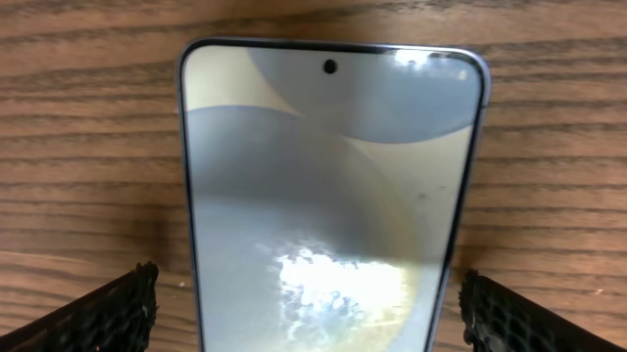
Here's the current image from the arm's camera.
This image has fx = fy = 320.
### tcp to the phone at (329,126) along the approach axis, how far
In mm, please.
15 mm

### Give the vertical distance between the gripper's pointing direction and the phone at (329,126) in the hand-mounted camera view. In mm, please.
up 46 mm

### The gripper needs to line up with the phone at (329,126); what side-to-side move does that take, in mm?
right 5 mm

